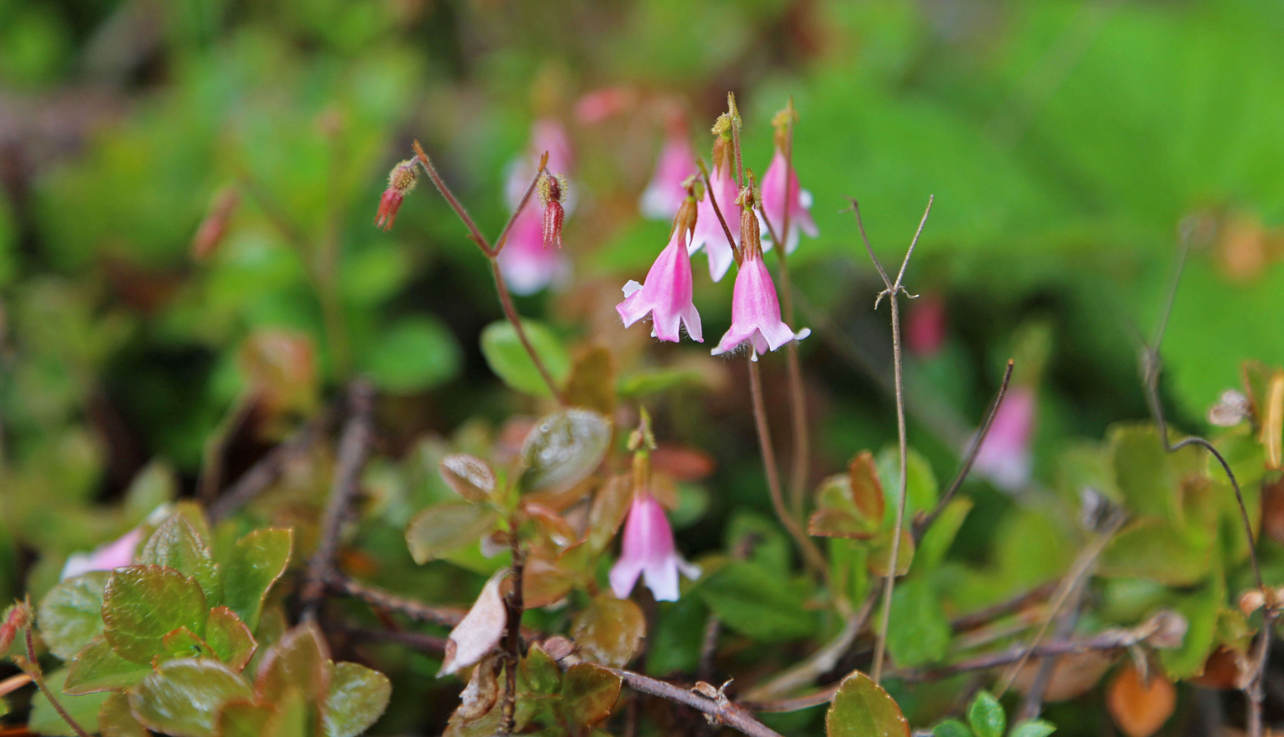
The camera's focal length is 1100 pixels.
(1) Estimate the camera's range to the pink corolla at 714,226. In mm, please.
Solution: 115 mm
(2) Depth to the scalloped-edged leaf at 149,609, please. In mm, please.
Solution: 99 mm
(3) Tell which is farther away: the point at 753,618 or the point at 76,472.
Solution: the point at 76,472
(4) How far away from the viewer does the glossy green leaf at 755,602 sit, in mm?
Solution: 116 mm
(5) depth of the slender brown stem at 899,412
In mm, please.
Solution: 101 mm
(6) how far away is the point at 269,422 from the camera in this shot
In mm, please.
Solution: 162 mm
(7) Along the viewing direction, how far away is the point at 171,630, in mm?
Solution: 99 mm
